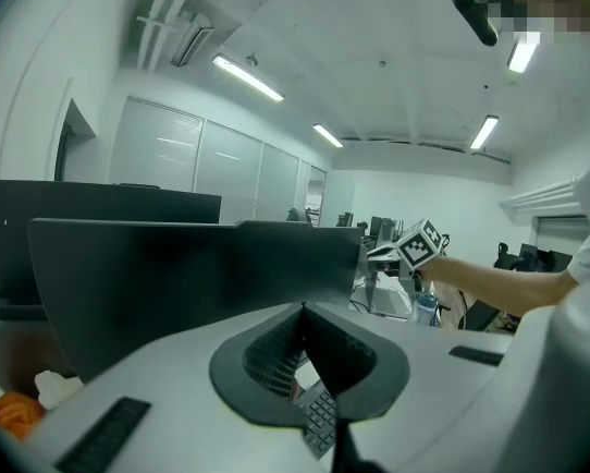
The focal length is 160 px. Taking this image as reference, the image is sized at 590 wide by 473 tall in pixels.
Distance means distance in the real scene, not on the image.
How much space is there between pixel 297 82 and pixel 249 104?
3.496 ft

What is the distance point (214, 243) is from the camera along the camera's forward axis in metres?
0.17

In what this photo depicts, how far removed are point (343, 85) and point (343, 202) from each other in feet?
10.32

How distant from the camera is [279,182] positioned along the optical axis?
3563 millimetres

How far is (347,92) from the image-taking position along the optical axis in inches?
99.12

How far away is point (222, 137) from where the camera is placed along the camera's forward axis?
92.70 inches

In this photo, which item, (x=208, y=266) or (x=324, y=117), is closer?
(x=208, y=266)

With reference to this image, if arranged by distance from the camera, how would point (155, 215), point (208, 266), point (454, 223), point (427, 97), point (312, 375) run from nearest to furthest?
1. point (208, 266)
2. point (155, 215)
3. point (312, 375)
4. point (427, 97)
5. point (454, 223)

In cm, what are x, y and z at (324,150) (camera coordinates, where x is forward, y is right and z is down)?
(456.0, 89.9, -259.0)

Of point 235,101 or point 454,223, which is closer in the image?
point 235,101

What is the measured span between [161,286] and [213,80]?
3.35 meters

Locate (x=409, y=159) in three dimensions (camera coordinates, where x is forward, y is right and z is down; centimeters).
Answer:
(372.0, 320.0, -210.6)

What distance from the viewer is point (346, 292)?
41.6 centimetres

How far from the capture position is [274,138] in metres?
3.15

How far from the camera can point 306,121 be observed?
145.55 inches

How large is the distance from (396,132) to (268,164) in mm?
3576

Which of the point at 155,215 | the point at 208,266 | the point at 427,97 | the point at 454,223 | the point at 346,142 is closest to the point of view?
the point at 208,266

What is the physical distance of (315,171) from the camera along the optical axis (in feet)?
14.66

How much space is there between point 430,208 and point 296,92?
14.394 ft

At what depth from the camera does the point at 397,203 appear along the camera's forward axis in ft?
13.24

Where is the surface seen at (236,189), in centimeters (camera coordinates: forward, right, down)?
(282.5, -105.8, -84.6)

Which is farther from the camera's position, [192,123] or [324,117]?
[324,117]

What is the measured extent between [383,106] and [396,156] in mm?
1687
